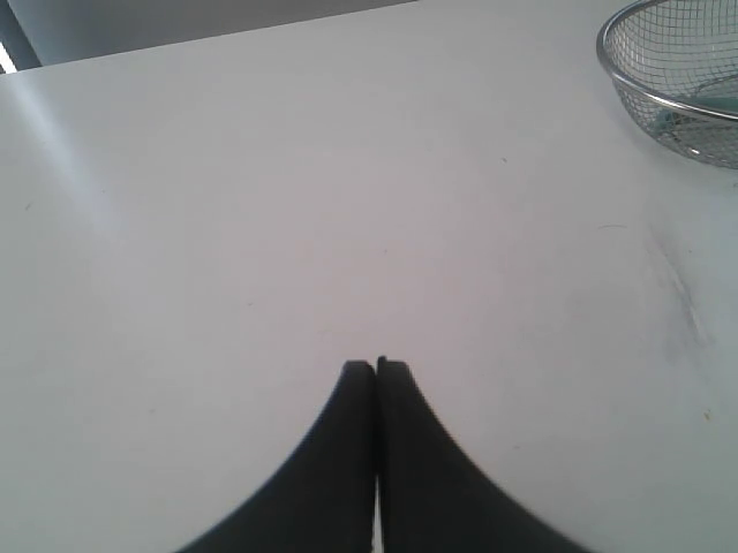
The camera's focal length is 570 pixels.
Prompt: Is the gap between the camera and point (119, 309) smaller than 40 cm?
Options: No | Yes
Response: Yes

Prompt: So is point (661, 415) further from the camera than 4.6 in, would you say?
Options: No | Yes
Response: Yes

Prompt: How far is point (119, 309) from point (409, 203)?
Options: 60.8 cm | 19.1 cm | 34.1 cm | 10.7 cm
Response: 19.1 cm

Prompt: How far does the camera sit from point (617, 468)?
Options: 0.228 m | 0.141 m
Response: 0.228 m

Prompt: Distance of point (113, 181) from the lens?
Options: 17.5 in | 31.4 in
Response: 17.5 in

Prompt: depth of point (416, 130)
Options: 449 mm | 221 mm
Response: 449 mm

